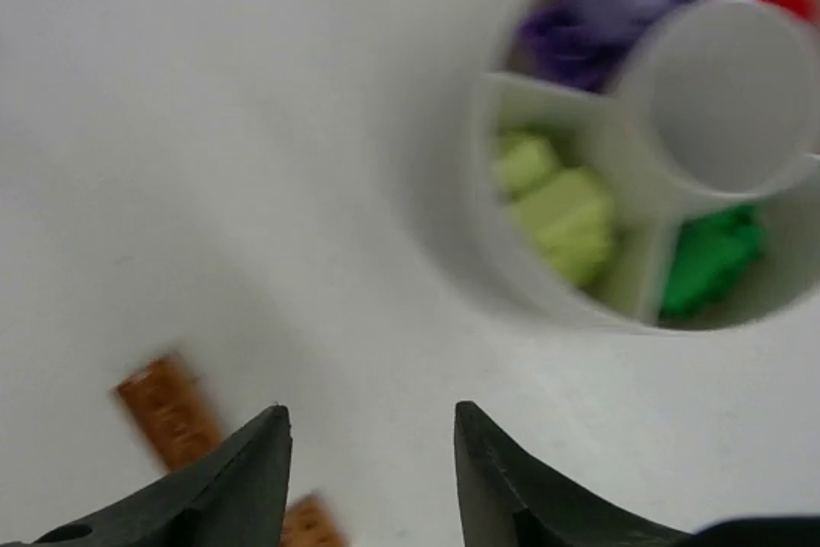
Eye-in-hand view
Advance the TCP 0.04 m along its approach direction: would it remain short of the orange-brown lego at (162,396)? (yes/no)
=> yes
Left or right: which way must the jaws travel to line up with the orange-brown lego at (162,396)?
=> left
